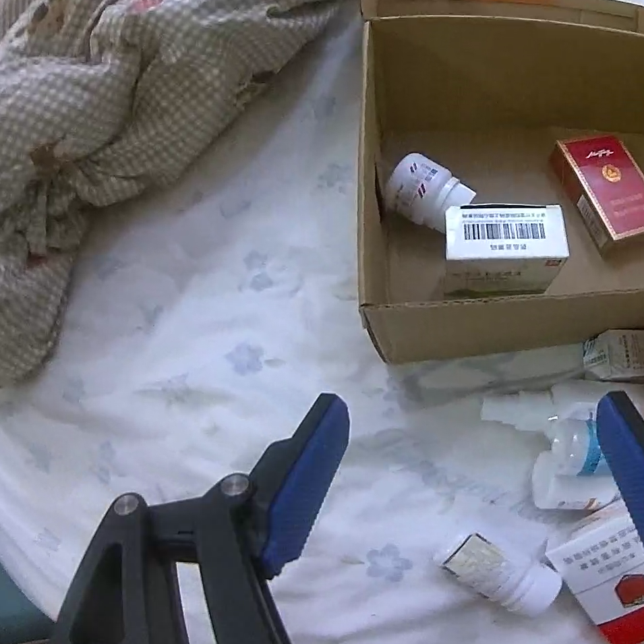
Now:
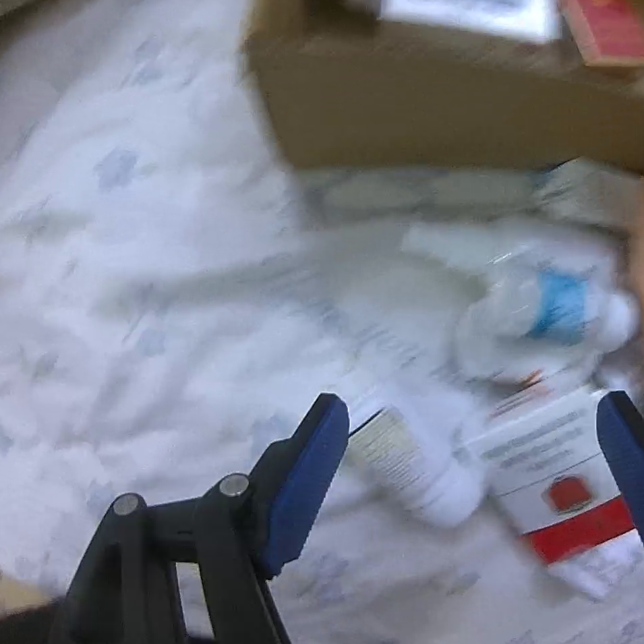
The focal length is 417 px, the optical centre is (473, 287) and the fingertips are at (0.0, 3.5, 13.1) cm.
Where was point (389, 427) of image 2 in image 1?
[480, 545]
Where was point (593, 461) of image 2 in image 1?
out of view
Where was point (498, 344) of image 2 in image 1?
[561, 482]
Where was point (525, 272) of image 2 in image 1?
[577, 425]
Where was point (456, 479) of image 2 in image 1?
[537, 577]
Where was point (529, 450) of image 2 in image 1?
[598, 557]
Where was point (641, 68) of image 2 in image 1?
out of view
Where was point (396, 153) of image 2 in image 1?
[470, 349]
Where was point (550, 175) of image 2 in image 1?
[592, 344]
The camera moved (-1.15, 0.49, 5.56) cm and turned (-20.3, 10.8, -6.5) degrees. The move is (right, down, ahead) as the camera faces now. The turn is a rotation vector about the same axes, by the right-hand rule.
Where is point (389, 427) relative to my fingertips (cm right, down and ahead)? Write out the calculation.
Same point in image 1: (480, 545)
Lens distortion: too large to triangulate
Estimated depth ≈ 13.6 cm
Right of the camera ≈ -2.9 cm
Down from the camera ≈ 4.8 cm
Offset = (right, down, depth) − fingertips = (-2.9, 4.8, 13.6) − (0.0, 3.5, 13.1) = (-2.9, 1.3, 0.5) cm
Between the fingers? maybe
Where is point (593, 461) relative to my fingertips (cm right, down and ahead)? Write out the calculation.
Same point in image 1: out of view, so can't triangulate
Estimated depth ≈ 15.5 cm
Right of the camera ≈ 4.9 cm
Down from the camera ≈ 7.1 cm
Offset = (right, down, depth) − fingertips = (4.9, 7.1, 15.5) − (0.0, 3.5, 13.1) = (4.9, 3.6, 2.4) cm
Between the fingers? no
